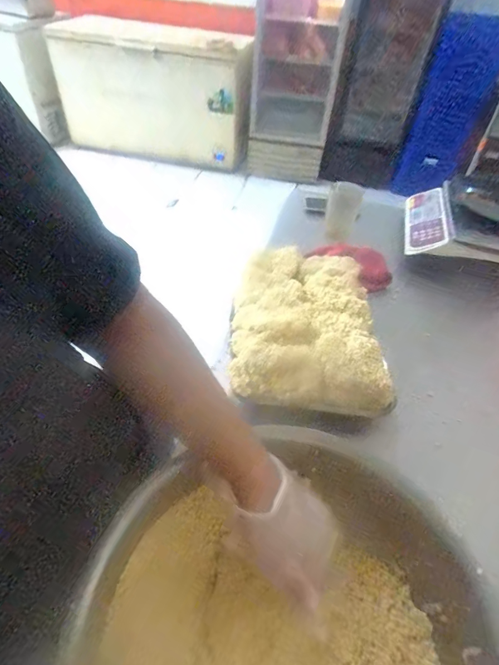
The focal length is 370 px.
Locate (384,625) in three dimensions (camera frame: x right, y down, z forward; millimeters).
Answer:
(142, 307, 386)

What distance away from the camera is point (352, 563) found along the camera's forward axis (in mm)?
425

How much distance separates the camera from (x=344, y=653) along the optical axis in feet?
1.216

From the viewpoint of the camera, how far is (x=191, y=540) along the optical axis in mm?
413

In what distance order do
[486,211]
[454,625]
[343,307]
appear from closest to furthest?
[454,625]
[343,307]
[486,211]

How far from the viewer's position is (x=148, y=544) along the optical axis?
0.398 meters

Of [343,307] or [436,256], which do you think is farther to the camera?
[436,256]

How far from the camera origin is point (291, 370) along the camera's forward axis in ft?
1.905

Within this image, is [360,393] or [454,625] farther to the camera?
[360,393]

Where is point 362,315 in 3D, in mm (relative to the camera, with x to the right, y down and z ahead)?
(203, -30, 664)

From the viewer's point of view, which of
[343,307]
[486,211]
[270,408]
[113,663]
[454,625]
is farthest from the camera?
[486,211]

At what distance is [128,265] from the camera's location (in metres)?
0.360

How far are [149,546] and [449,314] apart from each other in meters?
0.830

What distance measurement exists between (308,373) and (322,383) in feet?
0.086

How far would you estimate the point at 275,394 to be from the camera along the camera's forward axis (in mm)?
574

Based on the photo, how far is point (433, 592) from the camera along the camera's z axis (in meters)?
0.389

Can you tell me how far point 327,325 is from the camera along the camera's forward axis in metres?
0.646

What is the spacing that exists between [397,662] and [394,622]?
32 millimetres

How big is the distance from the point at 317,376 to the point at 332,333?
0.091 m

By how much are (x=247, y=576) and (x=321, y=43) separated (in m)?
2.512

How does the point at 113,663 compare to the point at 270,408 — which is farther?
the point at 270,408

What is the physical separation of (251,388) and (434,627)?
0.351m

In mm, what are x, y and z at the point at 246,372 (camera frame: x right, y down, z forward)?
(-4, 64, 593)
